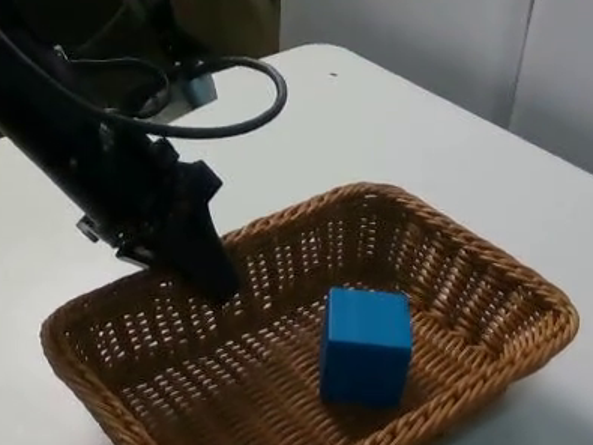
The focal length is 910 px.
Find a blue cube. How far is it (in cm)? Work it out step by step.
Location: (365, 342)
Opposite edges: (360, 404), (371, 292)
Size in the image = sqrt((371 - 360)**2 + (404 - 292)**2) = 113 px
Physical size ~ 7.1 cm
Depth = focal length * physical size / size in the image = 910 * 7.1 / 113 = 57.2 cm
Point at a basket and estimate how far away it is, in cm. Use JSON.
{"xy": [195, 387], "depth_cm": 60.5}
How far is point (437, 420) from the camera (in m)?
0.501
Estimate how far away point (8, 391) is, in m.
0.616
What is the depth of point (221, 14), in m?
2.305
